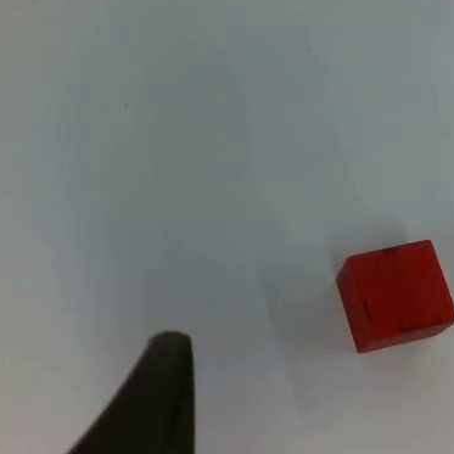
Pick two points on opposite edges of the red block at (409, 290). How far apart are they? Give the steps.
Physical size ≈ 6.2 cm
Edge pixels: (345, 309), (445, 280)
Size in pixels = √((445 - 345)² + (309 - 280)²) = 104 px
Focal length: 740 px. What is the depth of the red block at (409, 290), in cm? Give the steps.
Distance = focal length · physical size / size in pixels = 740 · 6.2 / 104 = 44.1 cm
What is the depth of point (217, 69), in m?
0.53
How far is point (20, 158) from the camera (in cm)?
50.3
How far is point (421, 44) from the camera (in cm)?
53.5
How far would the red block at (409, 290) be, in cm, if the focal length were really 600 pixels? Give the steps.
Distance = focal length · physical size / size in pixels = 600 · 6.2 / 104 = 35.8 cm
